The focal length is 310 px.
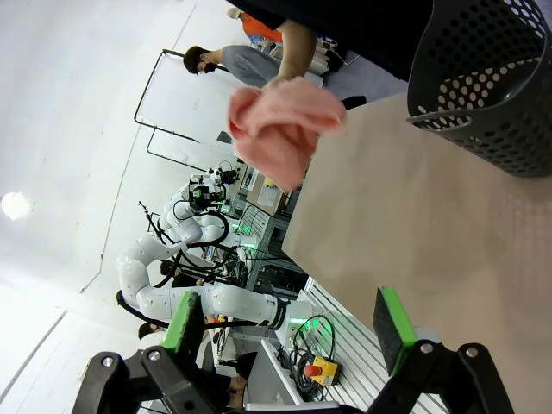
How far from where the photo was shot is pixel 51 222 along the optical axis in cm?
356.0

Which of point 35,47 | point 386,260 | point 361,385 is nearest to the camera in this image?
point 386,260

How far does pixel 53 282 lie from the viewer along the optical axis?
3634 mm

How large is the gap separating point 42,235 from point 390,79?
4.75 meters

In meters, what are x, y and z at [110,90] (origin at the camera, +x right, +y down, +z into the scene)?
(-2.162, -1.565, 3.428)

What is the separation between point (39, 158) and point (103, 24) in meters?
1.99

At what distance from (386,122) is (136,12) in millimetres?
4040

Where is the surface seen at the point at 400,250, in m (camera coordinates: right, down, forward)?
(0.260, 0.082, 0.627)

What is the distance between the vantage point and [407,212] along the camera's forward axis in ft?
2.10

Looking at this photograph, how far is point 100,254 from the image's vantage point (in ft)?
12.78

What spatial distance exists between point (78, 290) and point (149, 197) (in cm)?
178.3

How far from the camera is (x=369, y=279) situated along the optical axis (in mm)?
697

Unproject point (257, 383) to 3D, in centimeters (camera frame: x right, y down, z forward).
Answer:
(-9.4, 78.4, 128.2)

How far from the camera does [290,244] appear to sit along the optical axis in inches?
48.32

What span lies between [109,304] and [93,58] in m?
3.36

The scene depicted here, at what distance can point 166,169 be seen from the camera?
153.05 inches

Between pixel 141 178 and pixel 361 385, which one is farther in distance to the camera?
pixel 141 178

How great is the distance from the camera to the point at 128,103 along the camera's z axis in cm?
355.2

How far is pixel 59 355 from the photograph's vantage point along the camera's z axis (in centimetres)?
248.3

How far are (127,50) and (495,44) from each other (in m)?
4.20

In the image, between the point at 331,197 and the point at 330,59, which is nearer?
the point at 331,197

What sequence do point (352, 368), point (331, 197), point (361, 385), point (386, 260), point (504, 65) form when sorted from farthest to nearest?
point (331, 197) > point (352, 368) > point (361, 385) > point (386, 260) > point (504, 65)
